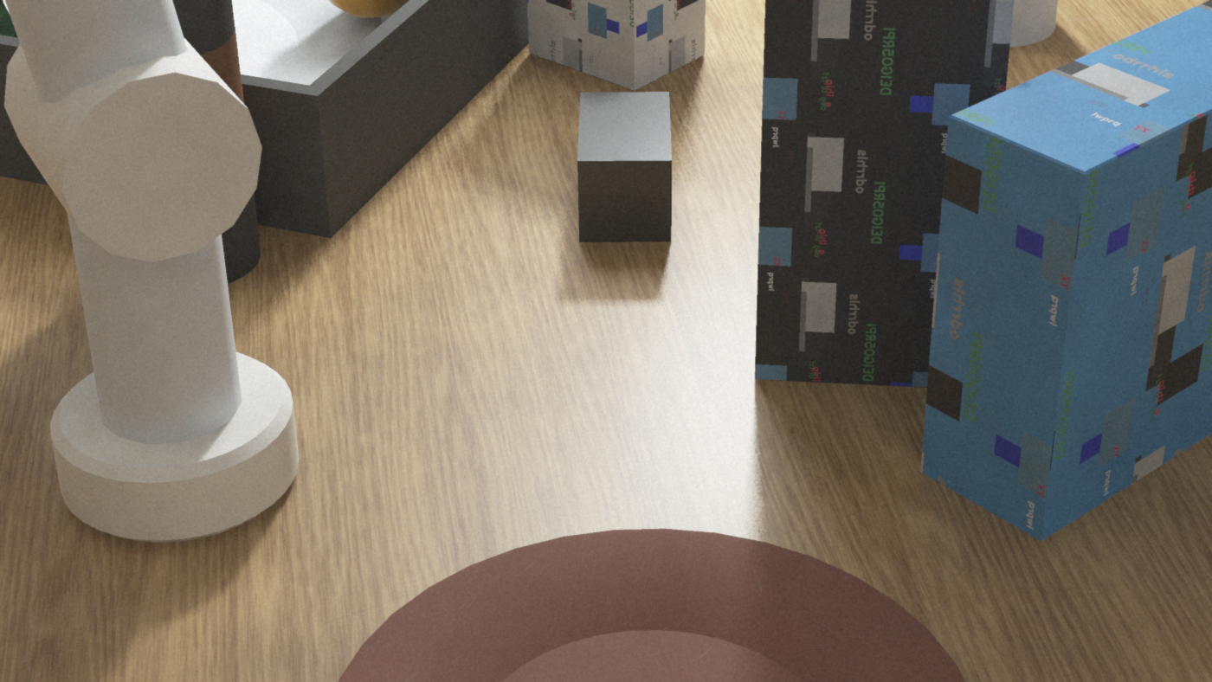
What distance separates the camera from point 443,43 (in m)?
1.102

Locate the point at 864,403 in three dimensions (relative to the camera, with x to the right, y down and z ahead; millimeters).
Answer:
(108, 26, 894)

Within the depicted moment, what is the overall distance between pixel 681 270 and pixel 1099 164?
292 mm

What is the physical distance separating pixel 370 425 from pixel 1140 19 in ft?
1.887

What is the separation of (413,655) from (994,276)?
0.250 meters

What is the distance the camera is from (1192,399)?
848 mm

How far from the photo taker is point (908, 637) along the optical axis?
74.5 centimetres

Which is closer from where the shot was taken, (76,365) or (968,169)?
(968,169)

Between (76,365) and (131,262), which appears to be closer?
(131,262)

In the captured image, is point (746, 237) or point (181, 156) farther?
point (746, 237)

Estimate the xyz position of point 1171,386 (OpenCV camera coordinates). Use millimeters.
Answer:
(221, 18, 832)

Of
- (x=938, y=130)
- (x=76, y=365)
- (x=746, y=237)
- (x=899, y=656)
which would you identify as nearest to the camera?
(x=899, y=656)

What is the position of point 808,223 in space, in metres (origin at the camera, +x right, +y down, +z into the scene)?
(0.082, -0.048, 0.868)

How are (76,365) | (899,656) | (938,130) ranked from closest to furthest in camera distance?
(899,656) < (938,130) < (76,365)

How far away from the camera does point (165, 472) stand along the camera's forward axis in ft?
2.627

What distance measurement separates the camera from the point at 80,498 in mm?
817

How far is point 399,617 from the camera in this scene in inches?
29.79

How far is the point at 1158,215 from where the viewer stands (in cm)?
77.2

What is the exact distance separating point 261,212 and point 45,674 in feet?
1.082

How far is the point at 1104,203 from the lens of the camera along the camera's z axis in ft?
2.442

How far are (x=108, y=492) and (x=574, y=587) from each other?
0.182 metres

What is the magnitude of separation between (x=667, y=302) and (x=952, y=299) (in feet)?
0.640

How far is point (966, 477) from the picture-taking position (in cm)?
83.1
